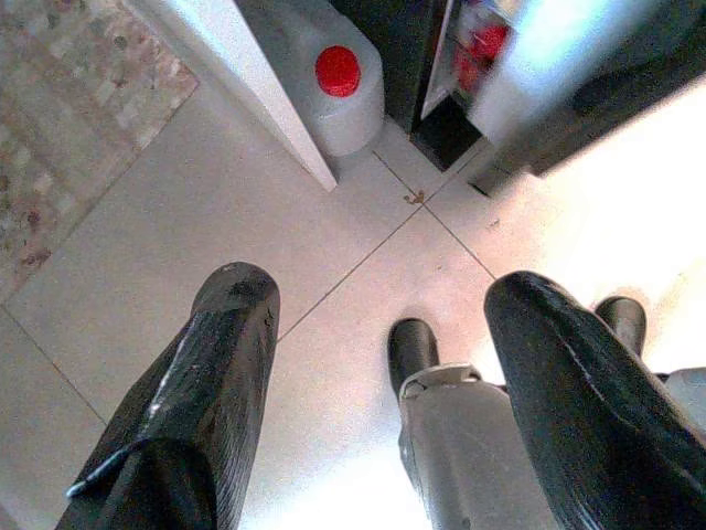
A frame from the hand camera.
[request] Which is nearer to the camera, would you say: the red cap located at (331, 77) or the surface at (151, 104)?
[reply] red cap located at (331, 77)
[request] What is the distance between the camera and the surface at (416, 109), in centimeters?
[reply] 53.8
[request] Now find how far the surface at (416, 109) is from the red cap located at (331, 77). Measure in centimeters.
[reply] 13.5
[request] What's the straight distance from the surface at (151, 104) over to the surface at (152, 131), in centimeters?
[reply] 4.3
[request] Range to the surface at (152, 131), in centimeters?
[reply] 69.5
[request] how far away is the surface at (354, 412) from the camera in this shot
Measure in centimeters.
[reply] 65.3
